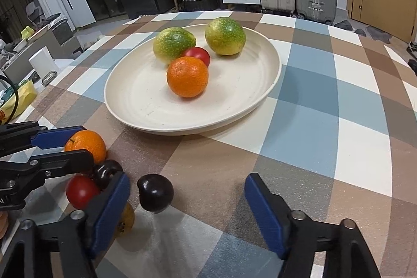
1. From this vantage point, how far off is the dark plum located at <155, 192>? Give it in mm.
129 mm
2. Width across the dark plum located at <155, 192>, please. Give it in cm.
2.6 cm
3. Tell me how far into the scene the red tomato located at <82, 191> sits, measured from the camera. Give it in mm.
123 mm
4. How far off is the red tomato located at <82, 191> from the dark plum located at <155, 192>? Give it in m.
0.056 m
